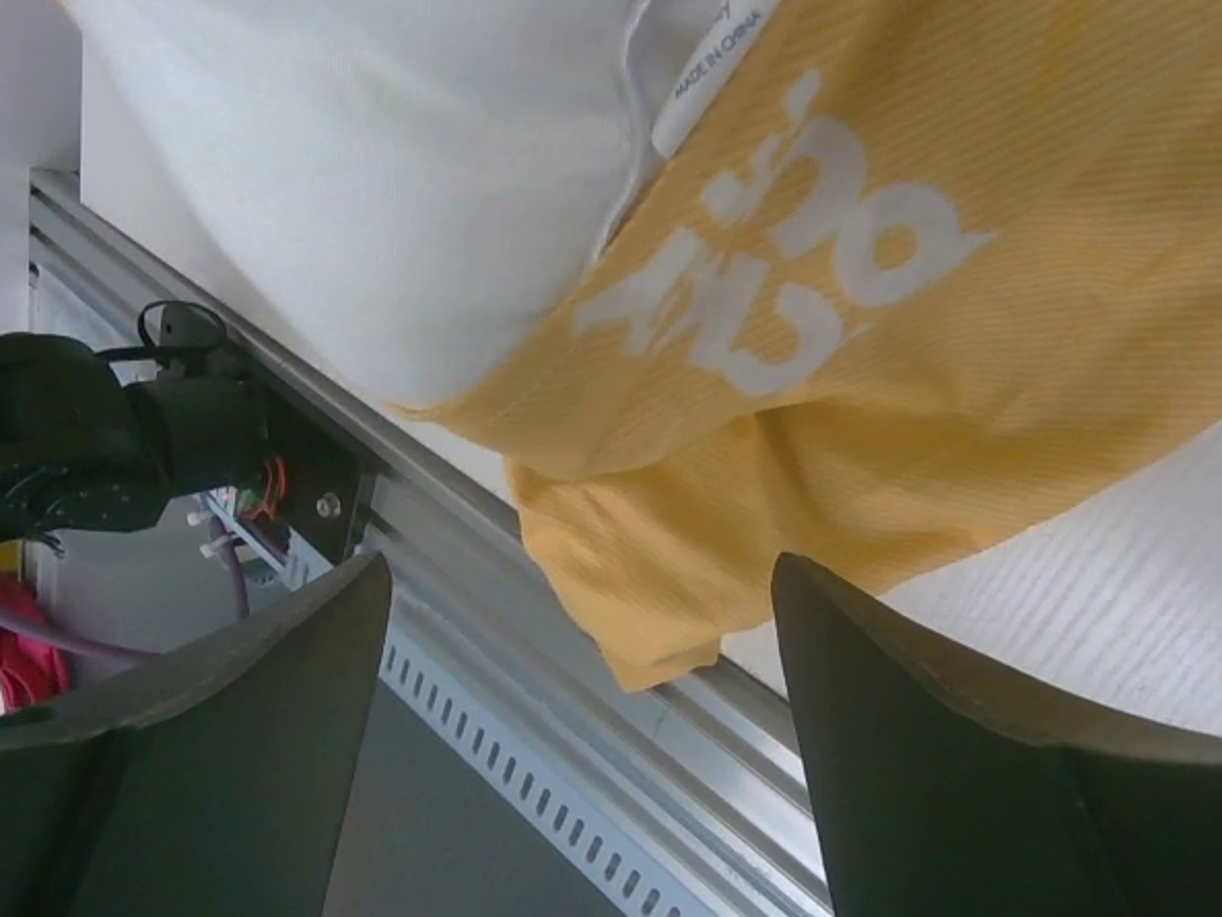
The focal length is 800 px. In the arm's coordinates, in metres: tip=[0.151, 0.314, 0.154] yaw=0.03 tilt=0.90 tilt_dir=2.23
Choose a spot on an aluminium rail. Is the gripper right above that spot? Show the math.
Aluminium rail: pixel (540, 654)
Spot straight below the gripper: (824, 468)
Error right in the picture ≈ -0.138 m
Error up in the picture ≈ -0.107 m
Picture right, in the arm's axes = (cos(yaw), sin(yaw)) = (cos(0.03), sin(0.03)) = (1.000, 0.030)
Picture up, in the arm's axes = (-sin(yaw), cos(yaw)) = (-0.030, 1.000)
Move = error right * picture right + error up * picture up = -0.138 * (1.000, 0.030) + (-0.107) * (-0.030, 1.000) = (-0.135, -0.111) m
Goal = tip + move = (0.151, 0.314) + (-0.135, -0.111) = (0.016, 0.203) m
Length of the move = sqrt((-0.135)^2 + (-0.111)^2) = 0.175 m
Lined up (within 0.02 m)? 0.175 >= 0.02, so no
